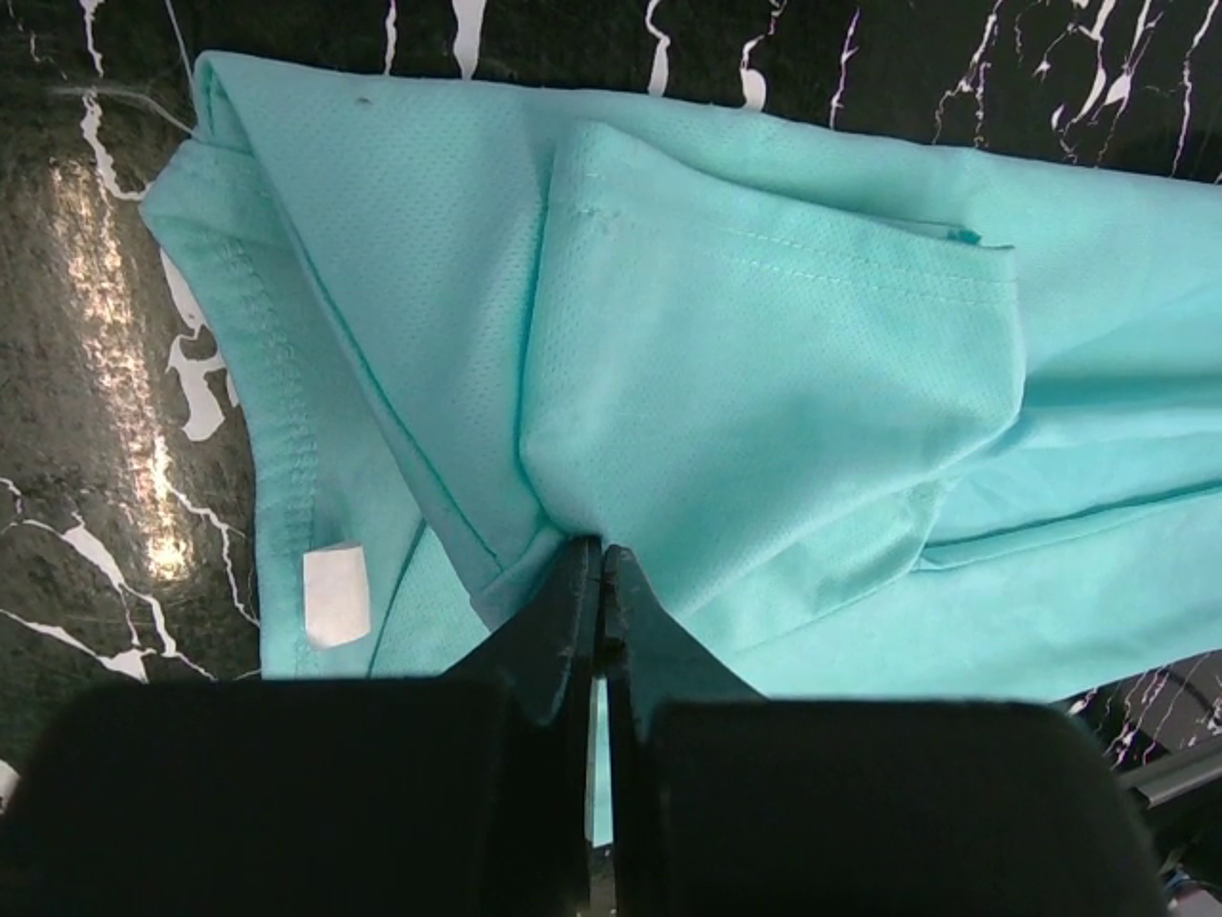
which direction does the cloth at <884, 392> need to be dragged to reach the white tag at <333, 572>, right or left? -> left
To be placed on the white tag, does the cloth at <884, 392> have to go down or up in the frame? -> down
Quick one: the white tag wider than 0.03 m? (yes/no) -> no
